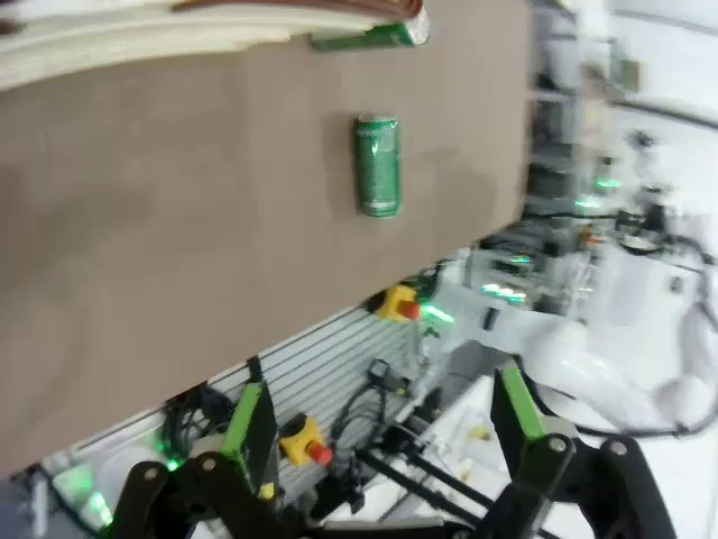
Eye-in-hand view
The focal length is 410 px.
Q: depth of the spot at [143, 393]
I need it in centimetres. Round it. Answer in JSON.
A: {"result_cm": 37}
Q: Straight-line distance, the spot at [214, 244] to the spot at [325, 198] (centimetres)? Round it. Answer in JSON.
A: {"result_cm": 16}
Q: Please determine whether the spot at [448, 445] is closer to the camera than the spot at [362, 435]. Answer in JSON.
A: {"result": false}
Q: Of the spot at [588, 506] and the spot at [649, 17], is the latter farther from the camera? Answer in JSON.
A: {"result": true}
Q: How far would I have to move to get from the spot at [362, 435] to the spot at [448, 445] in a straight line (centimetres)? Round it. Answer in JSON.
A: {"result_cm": 34}
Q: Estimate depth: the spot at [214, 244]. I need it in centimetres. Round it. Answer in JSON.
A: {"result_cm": 40}
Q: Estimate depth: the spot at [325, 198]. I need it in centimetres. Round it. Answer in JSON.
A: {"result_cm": 50}
